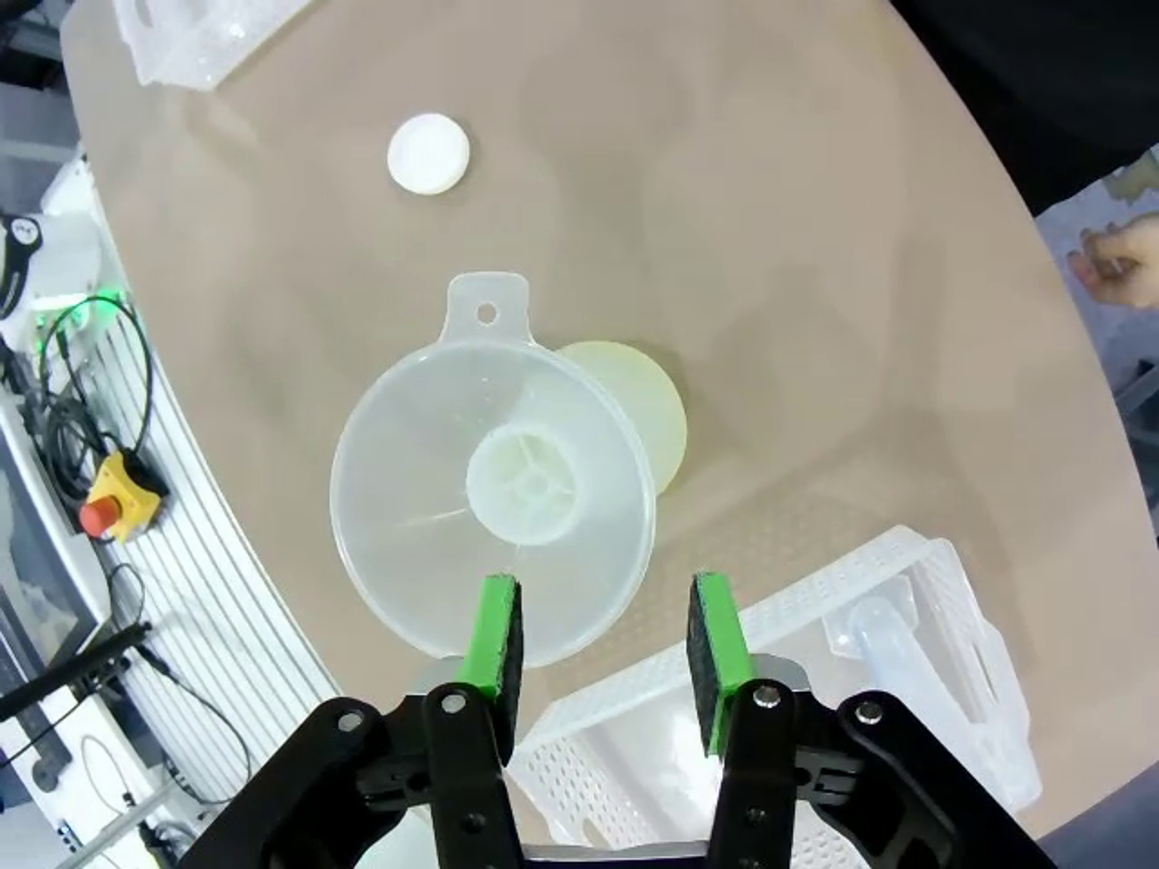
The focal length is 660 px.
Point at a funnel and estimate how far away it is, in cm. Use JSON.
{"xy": [489, 457], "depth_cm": 23.9}
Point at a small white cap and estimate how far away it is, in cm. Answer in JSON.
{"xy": [428, 154], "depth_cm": 38.8}
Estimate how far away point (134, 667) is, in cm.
73.1
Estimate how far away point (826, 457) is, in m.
0.377
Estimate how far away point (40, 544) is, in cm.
66.4
